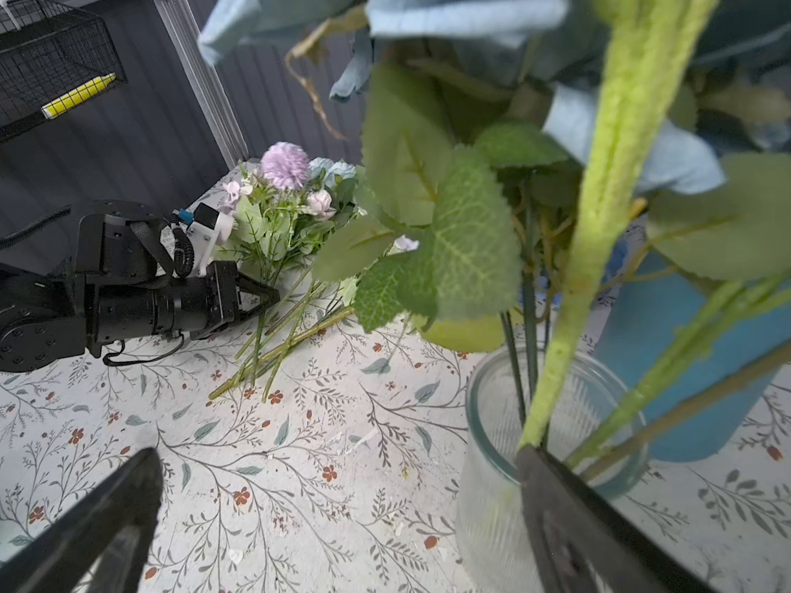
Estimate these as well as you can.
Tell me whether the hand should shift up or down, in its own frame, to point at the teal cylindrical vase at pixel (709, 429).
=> down
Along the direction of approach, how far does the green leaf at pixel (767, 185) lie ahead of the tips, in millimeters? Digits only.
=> 27
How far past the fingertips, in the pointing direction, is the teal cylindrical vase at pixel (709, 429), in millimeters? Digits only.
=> 114
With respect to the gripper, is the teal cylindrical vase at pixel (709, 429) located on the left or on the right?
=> right
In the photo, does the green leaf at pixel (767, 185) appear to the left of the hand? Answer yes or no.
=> No.
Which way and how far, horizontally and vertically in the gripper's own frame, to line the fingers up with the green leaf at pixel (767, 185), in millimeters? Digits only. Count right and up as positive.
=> [108, 62]
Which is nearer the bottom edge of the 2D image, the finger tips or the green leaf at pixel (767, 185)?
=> The finger tips.
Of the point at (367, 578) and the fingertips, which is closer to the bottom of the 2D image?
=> The point at (367, 578).
